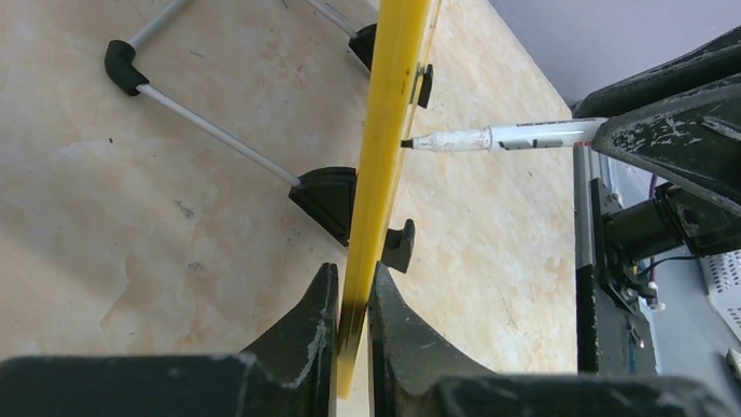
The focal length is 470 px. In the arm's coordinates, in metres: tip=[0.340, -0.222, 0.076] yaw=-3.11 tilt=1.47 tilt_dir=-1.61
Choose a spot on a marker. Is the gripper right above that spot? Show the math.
Marker: pixel (508, 137)
Spot straight below the gripper: (254, 335)
Gap right in the picture: about 0.043 m
Gap up in the picture: about 0.056 m
Picture right, in the arm's axes = (cos(yaw), sin(yaw)) = (cos(-3.11), sin(-3.11)) = (-1.000, -0.032)
Picture up, in the arm's axes = (-sin(yaw), cos(yaw)) = (0.032, -1.000)
Move = gap right * picture right + gap up * picture up = 0.043 * (-1.000, -0.032) + 0.056 * (0.032, -1.000) = (-0.041, -0.057) m
New position = tip + move = (0.340, -0.222) + (-0.041, -0.057) = (0.299, -0.279) m
Distance to move = sqrt((-0.041)^2 + (-0.057)^2) = 0.070 m
Lined up (within 0.02 m)? 0.070 >= 0.02, so no
